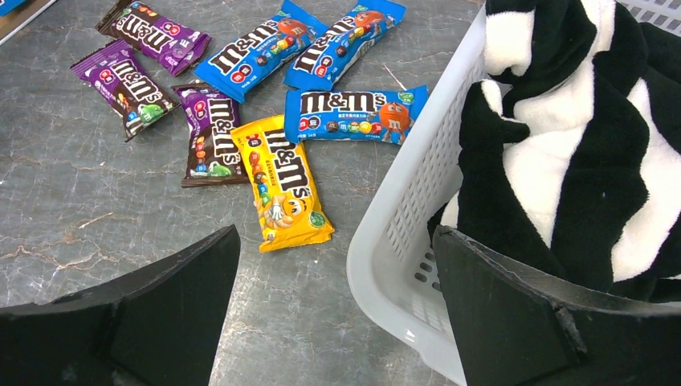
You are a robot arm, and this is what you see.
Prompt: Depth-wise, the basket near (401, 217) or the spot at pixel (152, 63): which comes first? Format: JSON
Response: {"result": "basket near (401, 217)"}

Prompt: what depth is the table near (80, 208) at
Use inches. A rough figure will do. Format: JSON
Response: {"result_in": 13}

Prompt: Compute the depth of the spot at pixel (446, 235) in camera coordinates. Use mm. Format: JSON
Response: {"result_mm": 134}

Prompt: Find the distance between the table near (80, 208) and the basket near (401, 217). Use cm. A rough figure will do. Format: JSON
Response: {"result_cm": 31}

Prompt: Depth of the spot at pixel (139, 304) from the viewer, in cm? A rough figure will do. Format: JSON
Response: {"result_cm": 8}

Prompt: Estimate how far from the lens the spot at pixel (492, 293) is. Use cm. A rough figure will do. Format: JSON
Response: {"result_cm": 9}

